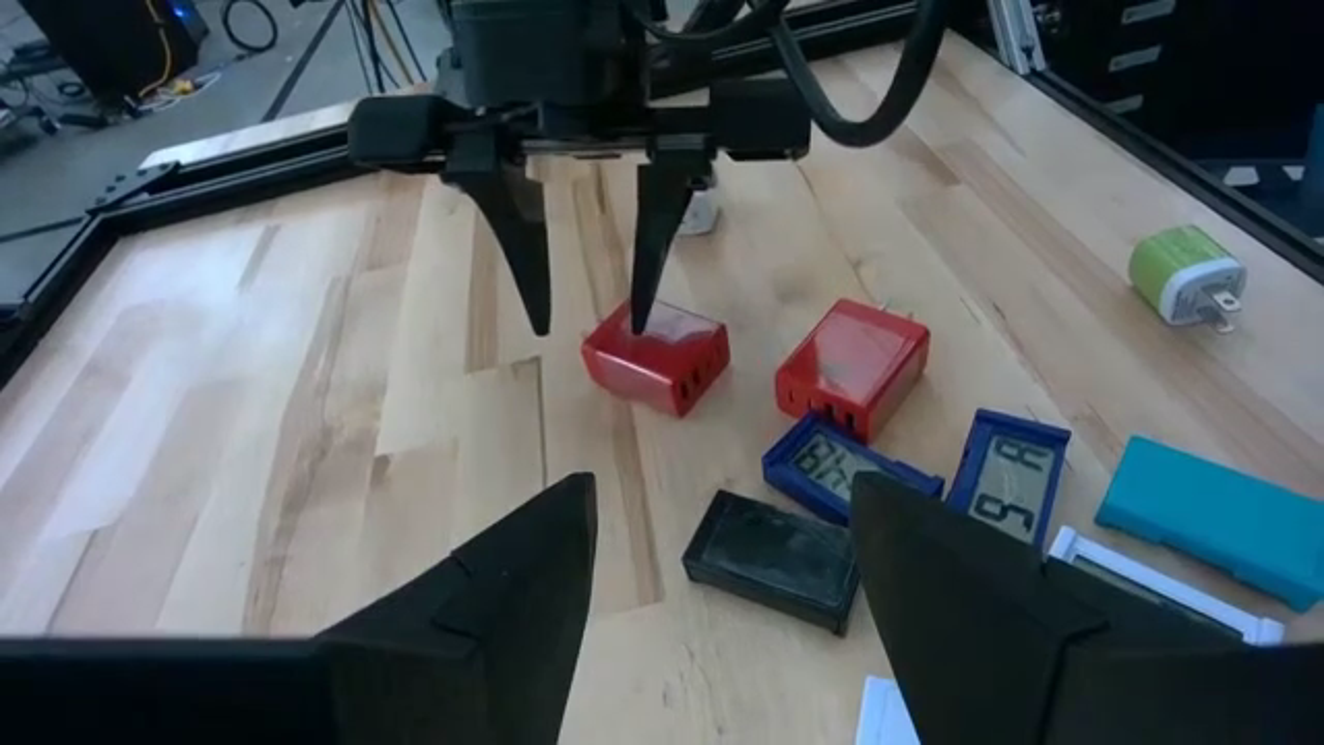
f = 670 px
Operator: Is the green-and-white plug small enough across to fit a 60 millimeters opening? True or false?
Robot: True
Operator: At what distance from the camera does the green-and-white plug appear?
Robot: I'd say 283 millimeters.
